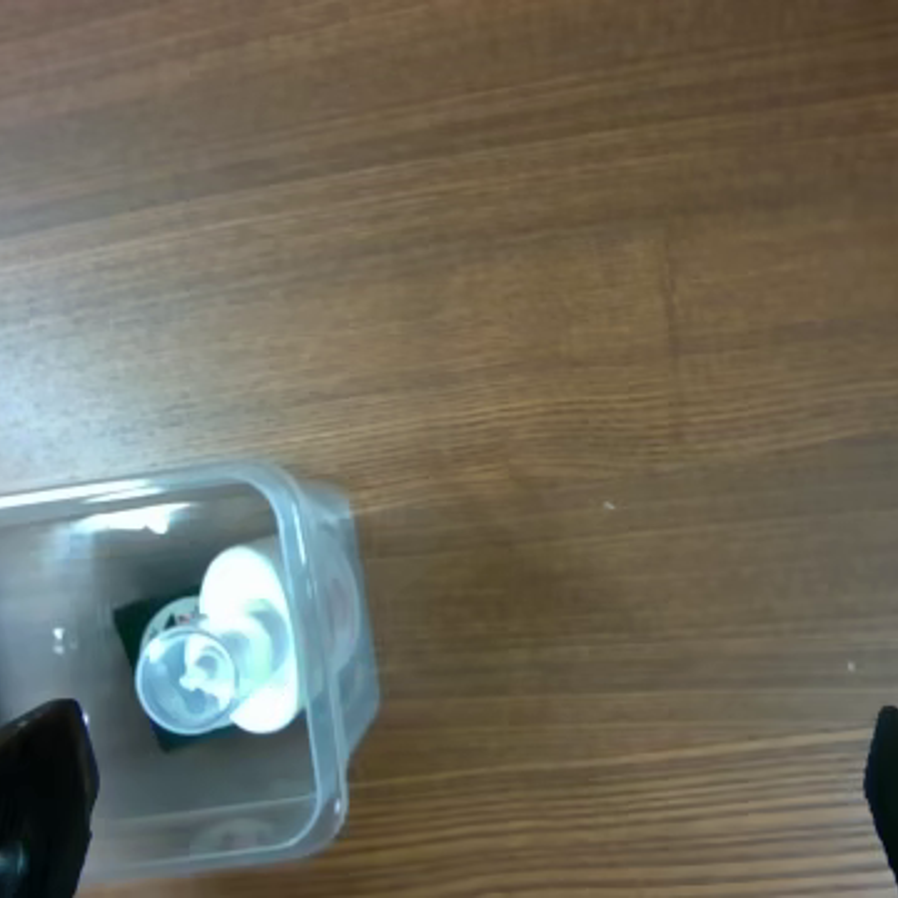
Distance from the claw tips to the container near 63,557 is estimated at 34.7 centimeters.
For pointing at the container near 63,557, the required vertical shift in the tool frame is down.
